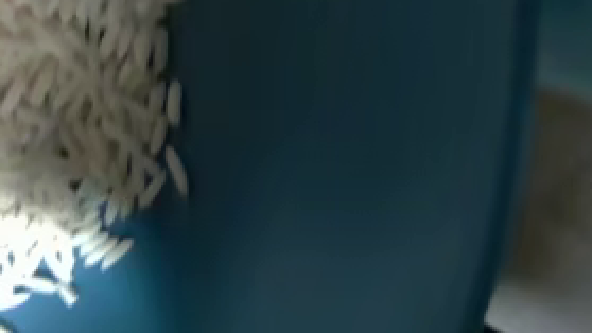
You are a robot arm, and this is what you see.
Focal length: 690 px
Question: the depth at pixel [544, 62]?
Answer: Approximately 4.0 inches.

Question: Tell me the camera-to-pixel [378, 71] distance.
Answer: The depth is 3.3 inches.

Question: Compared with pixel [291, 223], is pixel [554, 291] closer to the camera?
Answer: no

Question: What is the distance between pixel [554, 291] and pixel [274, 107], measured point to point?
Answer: Best guess: 2.2 inches.

